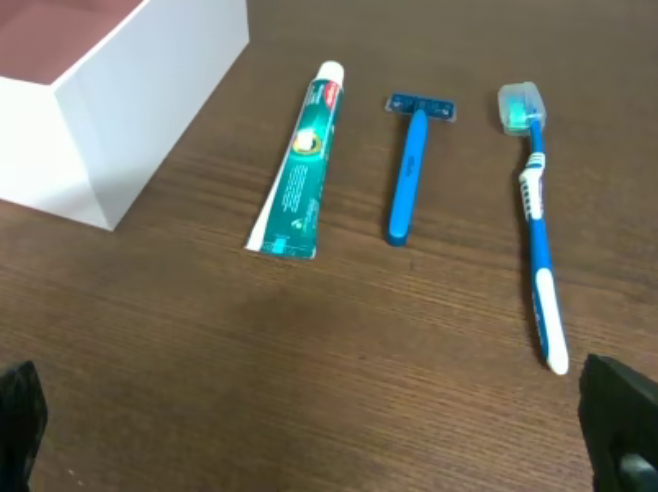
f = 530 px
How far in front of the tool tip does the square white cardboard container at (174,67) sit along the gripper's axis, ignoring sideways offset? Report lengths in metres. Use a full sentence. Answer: The approach depth from the fingertips to the square white cardboard container at (174,67) is about 0.225 m.
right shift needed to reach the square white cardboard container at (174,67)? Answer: No
